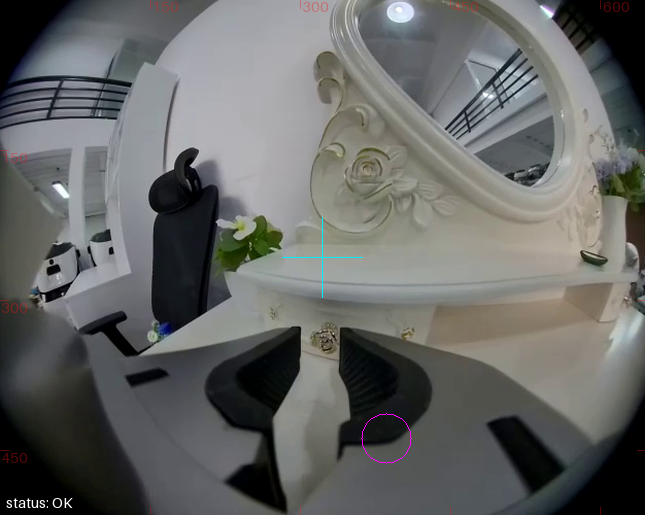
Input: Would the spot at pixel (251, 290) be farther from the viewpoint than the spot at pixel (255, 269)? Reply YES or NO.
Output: YES
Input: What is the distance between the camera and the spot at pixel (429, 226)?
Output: That's 0.183 metres.
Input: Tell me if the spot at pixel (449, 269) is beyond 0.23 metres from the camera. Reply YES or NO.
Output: NO
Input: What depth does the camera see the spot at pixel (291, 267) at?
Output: Roughly 0.143 metres from the viewpoint.
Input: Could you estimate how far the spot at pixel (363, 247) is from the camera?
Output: About 0.208 metres.
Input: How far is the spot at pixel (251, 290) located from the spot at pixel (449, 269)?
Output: 0.227 metres
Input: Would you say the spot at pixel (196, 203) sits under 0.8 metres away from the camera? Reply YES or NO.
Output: YES
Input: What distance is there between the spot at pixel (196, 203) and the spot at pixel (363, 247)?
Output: approx 0.437 metres
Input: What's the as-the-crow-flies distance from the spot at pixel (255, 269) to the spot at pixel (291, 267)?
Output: I'd say 0.035 metres.
